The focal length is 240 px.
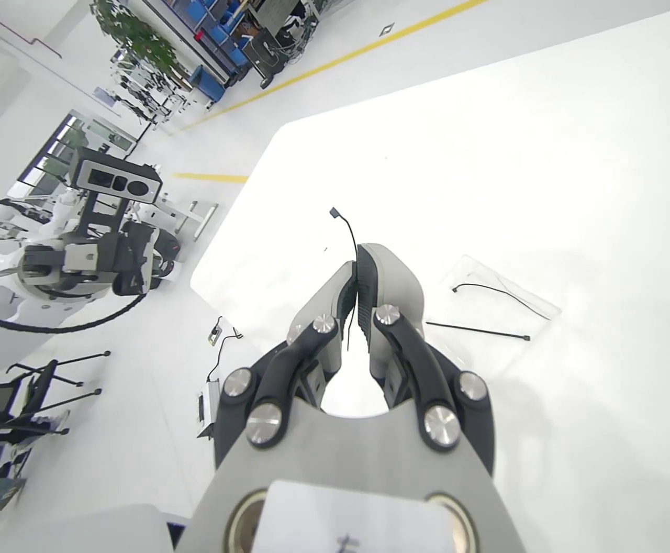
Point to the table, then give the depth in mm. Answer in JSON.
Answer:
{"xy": [471, 130], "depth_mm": 349}

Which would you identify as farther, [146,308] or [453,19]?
[146,308]

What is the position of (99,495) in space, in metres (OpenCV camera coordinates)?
(-1.864, 1.723, 1.668)

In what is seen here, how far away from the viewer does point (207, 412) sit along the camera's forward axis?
52.43 inches

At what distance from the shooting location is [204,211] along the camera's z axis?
2.755 m

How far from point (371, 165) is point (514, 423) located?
0.418m

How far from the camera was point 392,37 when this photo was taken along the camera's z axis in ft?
6.390

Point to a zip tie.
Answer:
[353, 235]

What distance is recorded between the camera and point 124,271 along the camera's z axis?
0.269m

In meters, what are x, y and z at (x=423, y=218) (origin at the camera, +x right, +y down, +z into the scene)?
(0.099, -0.059, 0.340)

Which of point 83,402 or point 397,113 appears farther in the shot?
point 83,402

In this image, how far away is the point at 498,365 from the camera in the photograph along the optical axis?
0.749ft

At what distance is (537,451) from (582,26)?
179.8cm

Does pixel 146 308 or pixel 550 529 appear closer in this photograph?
pixel 550 529

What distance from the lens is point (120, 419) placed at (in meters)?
1.933

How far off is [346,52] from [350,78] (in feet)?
1.554

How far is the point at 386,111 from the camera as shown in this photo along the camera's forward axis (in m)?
0.483

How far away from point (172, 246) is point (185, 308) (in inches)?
36.18

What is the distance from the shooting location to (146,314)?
2495 mm
